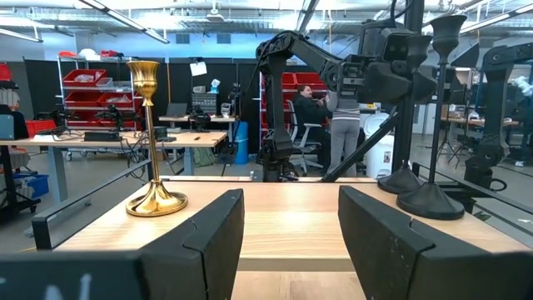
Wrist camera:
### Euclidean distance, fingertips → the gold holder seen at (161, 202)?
9.1 inches

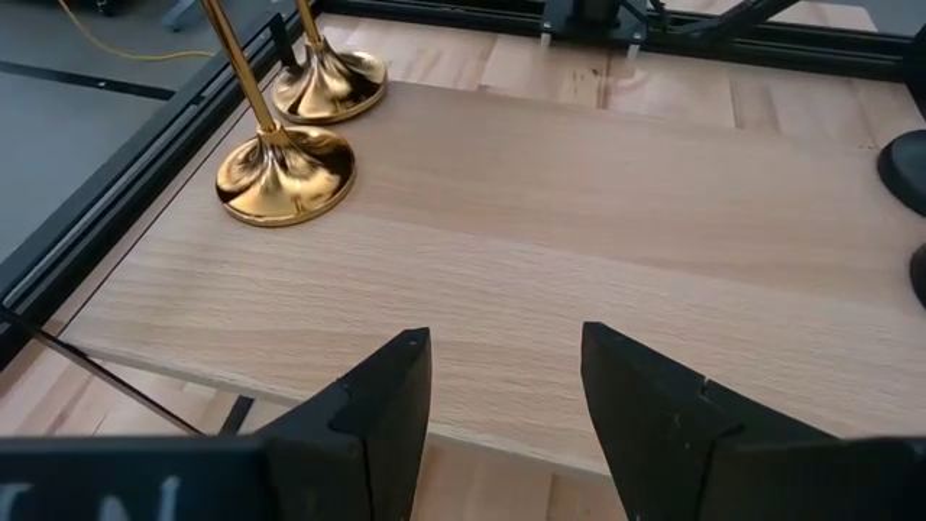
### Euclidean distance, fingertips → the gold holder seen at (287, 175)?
6.0 inches

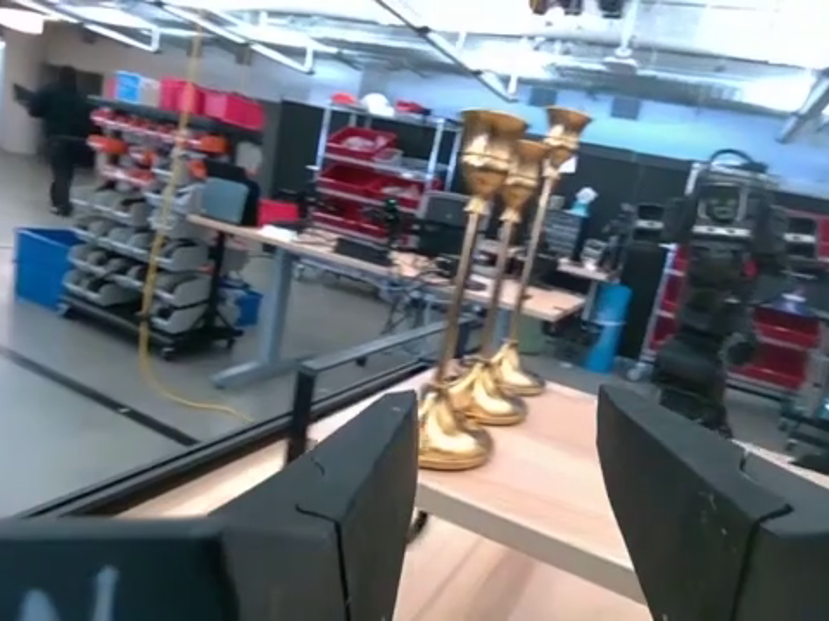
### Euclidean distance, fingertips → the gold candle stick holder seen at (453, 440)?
6.7 inches

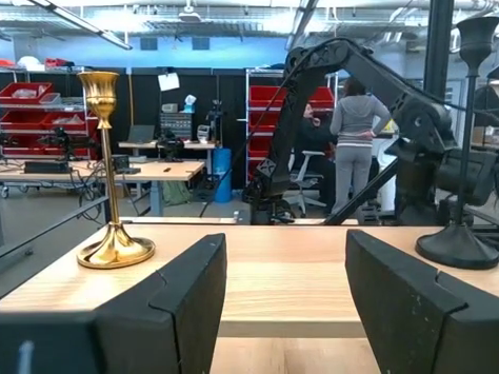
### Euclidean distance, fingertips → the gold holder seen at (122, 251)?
9.1 inches

